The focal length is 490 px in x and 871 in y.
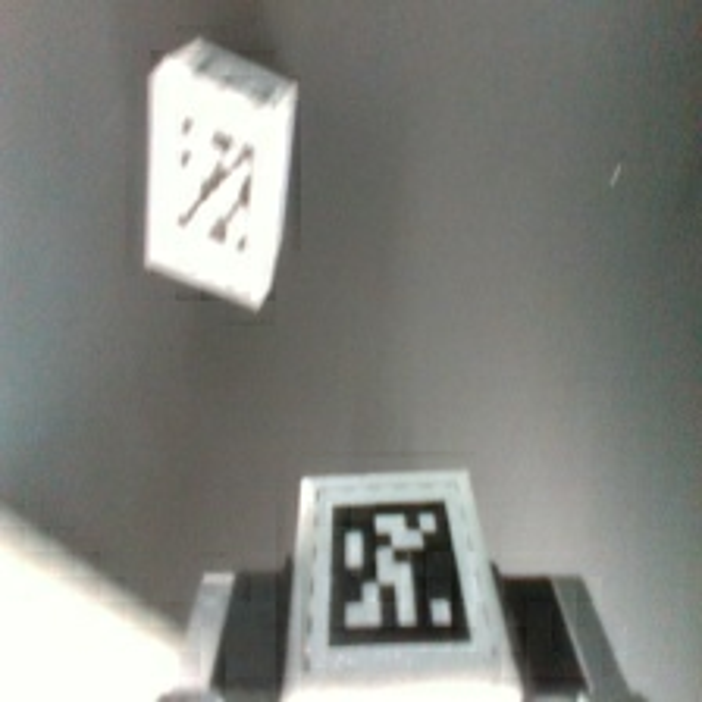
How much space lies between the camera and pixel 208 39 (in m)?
0.149

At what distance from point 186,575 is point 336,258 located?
0.094m

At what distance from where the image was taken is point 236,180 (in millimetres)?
129

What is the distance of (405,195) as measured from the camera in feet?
0.529

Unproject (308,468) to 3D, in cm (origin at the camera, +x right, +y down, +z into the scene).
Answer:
(-1.8, 2.6, 18.4)

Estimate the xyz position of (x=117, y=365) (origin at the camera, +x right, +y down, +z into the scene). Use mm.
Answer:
(-83, 4, 173)

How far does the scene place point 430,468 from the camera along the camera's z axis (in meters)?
0.186

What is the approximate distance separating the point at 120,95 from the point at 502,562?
16.5 cm

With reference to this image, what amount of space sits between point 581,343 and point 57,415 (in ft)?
0.610

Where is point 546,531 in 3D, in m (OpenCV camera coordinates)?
(0.074, 0.041, 0.194)

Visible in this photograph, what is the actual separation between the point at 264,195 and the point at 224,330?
5.0cm

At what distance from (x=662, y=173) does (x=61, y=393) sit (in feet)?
0.681

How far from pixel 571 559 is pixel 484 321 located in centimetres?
7.1

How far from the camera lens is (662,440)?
0.185 metres

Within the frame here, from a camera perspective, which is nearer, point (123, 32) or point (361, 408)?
point (123, 32)

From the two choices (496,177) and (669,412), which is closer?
(496,177)

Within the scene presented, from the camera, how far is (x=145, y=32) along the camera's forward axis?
0.148 metres

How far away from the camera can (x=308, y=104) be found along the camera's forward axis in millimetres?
154

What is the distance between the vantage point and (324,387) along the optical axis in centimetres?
17.7

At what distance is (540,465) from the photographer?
0.187 metres

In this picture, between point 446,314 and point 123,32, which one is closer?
point 123,32
